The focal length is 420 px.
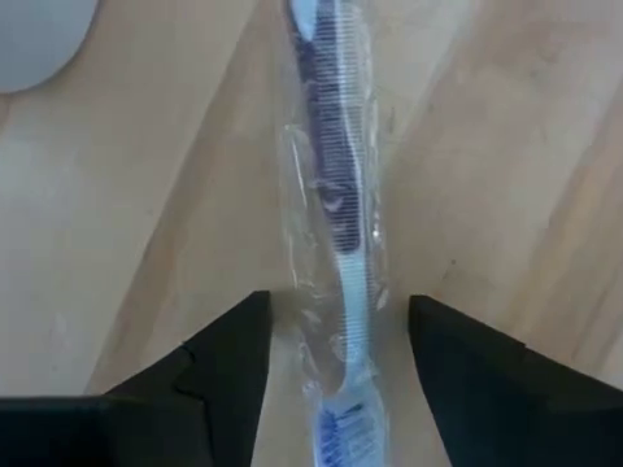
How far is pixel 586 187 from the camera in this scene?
0.106 m

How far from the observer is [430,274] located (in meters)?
0.107

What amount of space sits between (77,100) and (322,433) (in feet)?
0.337

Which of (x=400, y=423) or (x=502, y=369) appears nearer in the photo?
(x=502, y=369)

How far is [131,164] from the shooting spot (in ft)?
0.324

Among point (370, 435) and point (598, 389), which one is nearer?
point (598, 389)

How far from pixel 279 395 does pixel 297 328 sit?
0.019 metres

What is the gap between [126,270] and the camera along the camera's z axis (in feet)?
0.335

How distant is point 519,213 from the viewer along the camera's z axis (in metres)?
0.106

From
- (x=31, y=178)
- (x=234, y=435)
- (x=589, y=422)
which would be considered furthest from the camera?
(x=31, y=178)

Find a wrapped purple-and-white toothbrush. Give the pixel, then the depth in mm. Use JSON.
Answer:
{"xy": [336, 195], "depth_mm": 101}

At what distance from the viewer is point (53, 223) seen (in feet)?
0.327

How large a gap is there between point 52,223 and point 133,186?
0.86 inches

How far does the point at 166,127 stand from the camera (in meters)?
0.098

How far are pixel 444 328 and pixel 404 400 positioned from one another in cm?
3.5

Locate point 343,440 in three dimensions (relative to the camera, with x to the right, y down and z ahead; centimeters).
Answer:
(0.8, 5.5, 11.0)

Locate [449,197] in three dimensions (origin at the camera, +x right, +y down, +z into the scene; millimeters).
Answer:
(34, -9, 104)

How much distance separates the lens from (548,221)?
0.107 metres
